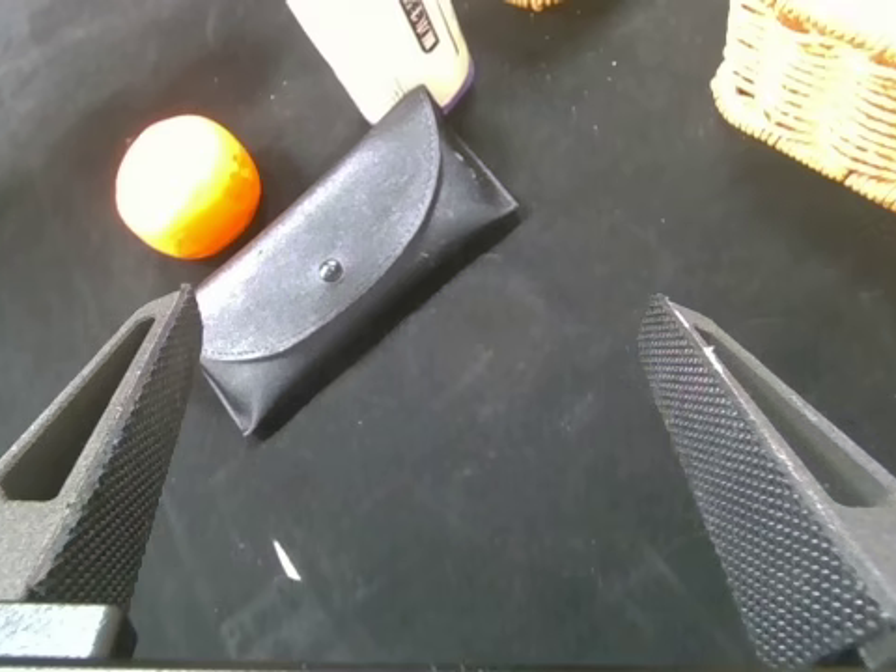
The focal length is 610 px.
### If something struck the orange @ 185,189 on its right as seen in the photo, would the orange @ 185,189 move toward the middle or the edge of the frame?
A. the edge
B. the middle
A

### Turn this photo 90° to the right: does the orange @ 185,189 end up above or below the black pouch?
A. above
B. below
A

